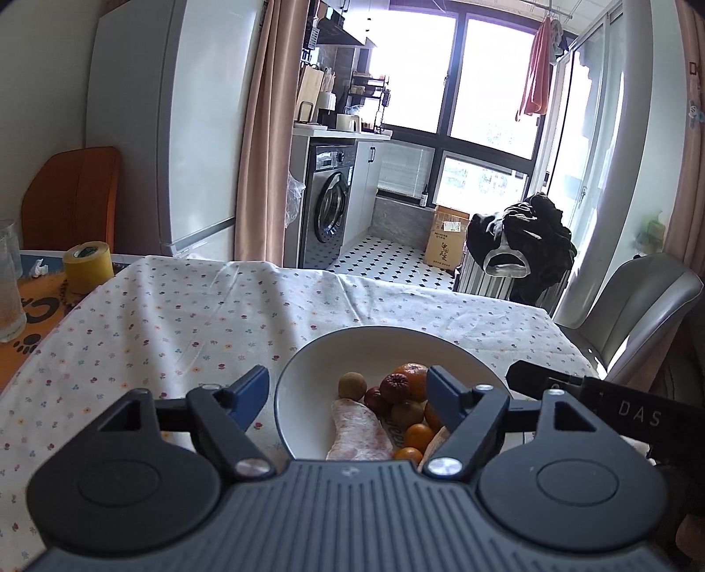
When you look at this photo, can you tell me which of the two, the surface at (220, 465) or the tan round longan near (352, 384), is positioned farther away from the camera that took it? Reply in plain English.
It would be the tan round longan near (352, 384).
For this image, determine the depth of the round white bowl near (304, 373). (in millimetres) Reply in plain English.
It's roughly 270mm from the lens.
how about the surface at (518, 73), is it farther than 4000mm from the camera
No
